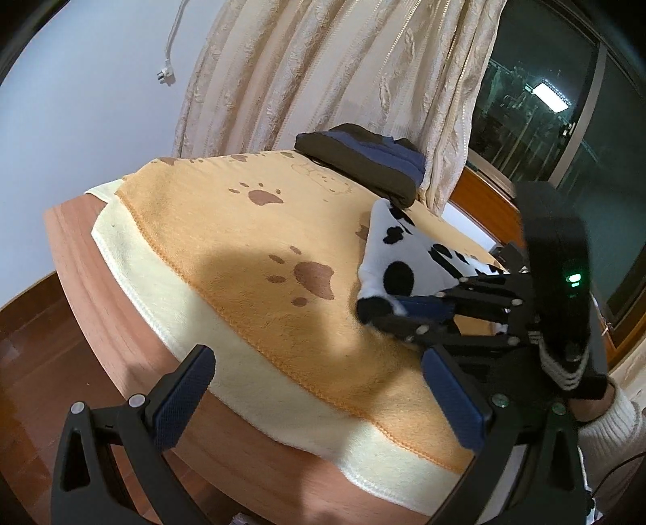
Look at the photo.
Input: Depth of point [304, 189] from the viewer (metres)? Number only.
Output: 0.344
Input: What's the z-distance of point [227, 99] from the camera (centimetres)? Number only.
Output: 64.0
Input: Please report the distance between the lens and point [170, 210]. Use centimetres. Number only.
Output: 19.4
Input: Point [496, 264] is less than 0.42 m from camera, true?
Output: No
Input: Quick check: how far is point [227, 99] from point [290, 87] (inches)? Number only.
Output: 9.6
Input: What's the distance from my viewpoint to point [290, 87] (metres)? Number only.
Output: 0.560
